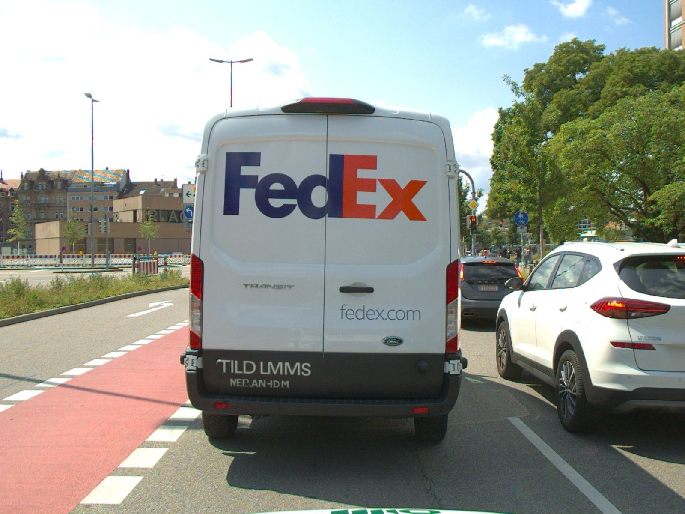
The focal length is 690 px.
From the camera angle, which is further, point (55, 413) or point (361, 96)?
point (55, 413)

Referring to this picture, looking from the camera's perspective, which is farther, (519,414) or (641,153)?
(641,153)

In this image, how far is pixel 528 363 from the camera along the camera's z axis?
25.5 feet

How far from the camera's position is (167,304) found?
756 inches

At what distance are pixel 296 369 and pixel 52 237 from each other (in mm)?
78217

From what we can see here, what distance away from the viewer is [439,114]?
493 cm

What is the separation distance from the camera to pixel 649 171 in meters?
34.8

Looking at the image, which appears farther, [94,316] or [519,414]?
[94,316]

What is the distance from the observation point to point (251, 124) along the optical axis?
4.90 metres

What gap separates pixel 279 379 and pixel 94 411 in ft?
9.12

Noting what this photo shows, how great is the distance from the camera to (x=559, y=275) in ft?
23.4

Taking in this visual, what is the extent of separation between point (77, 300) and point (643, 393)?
50.5 feet

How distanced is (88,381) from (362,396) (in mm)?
4659

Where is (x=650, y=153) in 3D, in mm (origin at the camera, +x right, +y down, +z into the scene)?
(14609, -4655, 32689)

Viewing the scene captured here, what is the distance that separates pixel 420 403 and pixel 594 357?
188 cm

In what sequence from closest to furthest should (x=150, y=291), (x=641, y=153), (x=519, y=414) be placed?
(x=519, y=414)
(x=150, y=291)
(x=641, y=153)

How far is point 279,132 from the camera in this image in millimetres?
4869

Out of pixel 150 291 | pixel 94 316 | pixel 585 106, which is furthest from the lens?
pixel 585 106

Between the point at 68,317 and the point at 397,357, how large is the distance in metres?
12.4

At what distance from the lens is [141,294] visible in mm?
22087

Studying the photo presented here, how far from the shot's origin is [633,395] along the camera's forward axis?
537 cm

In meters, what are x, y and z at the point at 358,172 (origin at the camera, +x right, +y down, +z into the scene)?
(0.11, -0.56, 4.81)

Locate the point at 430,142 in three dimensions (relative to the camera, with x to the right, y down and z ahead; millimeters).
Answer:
(618, -767, 4872)
